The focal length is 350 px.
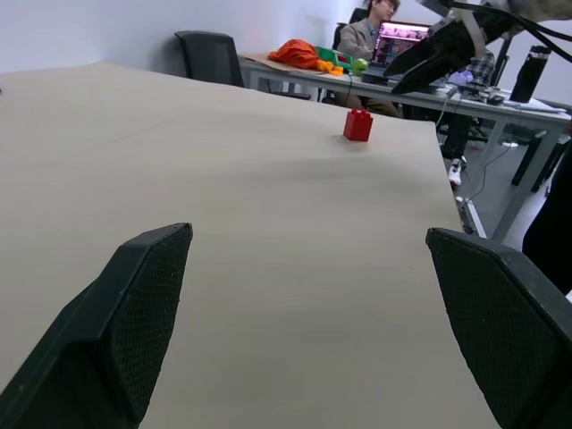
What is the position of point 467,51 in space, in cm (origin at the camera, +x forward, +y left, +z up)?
(39.5, -20.6, 18.7)

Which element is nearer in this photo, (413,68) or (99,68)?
(413,68)

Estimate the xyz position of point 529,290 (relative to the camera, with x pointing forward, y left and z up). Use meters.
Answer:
(0.064, -0.045, -0.014)

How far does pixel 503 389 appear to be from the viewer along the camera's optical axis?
0.068 metres

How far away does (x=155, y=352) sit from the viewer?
0.075m

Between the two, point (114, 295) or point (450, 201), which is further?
point (450, 201)

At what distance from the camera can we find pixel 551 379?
5.8 cm

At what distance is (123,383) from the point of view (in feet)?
0.203

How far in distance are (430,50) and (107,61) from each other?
780 mm

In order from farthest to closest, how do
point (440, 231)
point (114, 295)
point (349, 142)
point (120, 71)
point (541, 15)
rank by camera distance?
1. point (120, 71)
2. point (349, 142)
3. point (541, 15)
4. point (440, 231)
5. point (114, 295)

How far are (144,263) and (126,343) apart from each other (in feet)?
0.051

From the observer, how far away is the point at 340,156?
48.6cm

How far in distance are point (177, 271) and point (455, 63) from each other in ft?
1.412

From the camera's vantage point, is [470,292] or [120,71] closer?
[470,292]

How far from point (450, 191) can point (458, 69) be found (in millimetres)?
144

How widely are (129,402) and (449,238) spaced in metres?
0.082

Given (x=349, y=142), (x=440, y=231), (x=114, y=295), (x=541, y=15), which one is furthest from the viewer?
(x=349, y=142)

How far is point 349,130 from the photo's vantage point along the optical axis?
557mm

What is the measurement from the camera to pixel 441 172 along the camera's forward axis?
47.2 centimetres

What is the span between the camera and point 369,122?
1.790 feet

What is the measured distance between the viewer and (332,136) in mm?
566

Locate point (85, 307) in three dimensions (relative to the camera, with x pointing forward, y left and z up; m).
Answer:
(0.060, 0.035, -0.016)

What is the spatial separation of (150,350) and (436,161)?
52.4 centimetres
